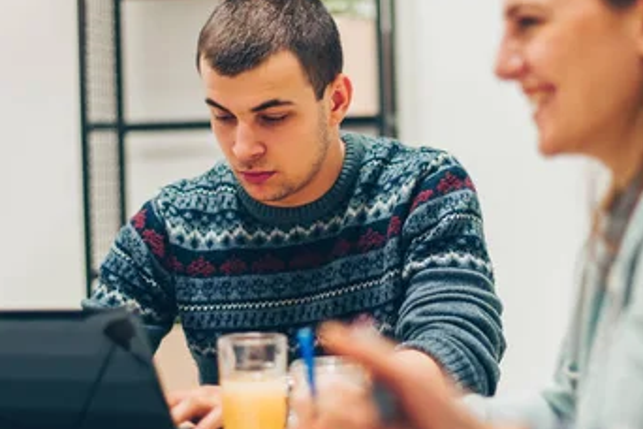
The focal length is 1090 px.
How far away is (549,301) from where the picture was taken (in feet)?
9.97

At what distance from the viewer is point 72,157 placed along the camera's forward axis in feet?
10.5

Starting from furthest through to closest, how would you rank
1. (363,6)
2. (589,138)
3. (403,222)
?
(363,6) → (403,222) → (589,138)

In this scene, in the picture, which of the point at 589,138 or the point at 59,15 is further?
the point at 59,15

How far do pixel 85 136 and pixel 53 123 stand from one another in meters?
0.39

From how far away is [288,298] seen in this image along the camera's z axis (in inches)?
68.4

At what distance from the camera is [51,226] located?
3229 mm

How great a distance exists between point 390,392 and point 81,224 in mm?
2606

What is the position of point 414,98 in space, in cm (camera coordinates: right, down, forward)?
(26, -33, 306)

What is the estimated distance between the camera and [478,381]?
1510 millimetres

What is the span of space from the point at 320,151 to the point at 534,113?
0.71 m

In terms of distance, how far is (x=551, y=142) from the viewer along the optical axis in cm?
101

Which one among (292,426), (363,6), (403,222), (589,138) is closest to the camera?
(589,138)

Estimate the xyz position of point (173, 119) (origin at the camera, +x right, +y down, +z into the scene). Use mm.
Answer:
(-425, -274, 3124)

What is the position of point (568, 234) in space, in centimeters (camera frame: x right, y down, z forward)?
(69, 5, 303)

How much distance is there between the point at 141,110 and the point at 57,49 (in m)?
0.33

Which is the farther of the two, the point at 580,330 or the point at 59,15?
the point at 59,15

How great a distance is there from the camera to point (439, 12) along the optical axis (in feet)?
9.98

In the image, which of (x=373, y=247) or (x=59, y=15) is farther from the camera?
(x=59, y=15)

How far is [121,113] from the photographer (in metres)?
3.08

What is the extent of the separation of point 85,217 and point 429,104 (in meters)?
1.00

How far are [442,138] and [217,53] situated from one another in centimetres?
151

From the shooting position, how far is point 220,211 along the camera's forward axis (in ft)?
5.90
